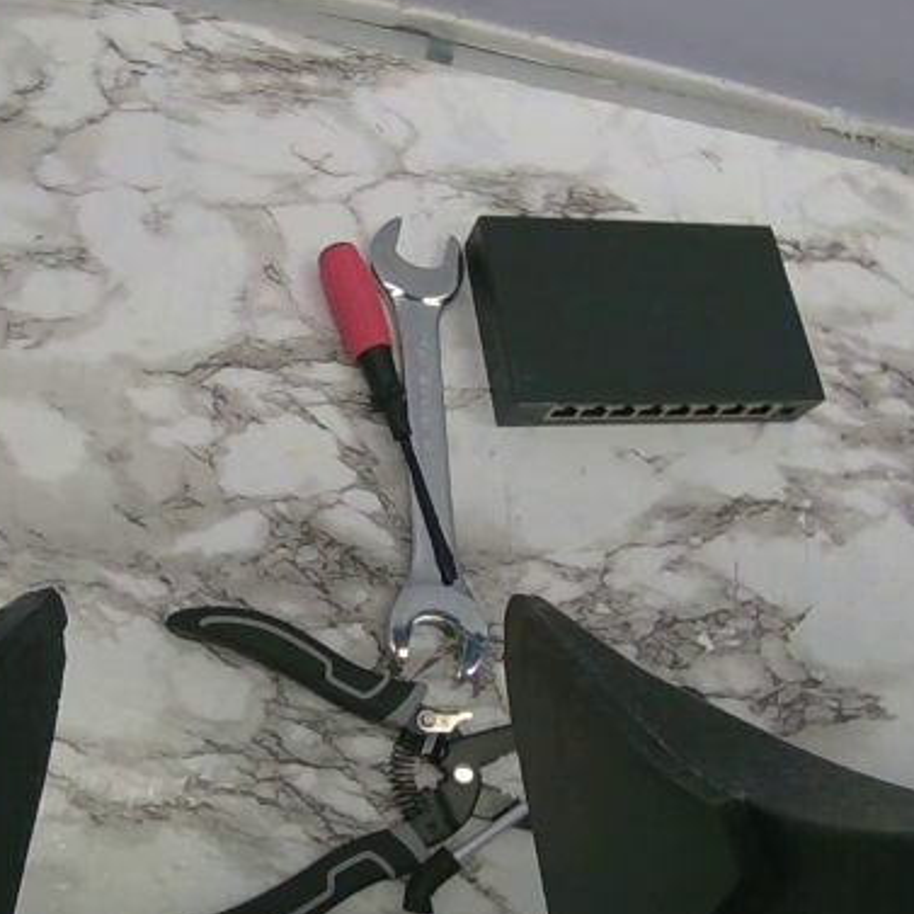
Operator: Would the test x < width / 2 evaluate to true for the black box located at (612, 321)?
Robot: no
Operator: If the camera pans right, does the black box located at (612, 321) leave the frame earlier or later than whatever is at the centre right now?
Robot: later
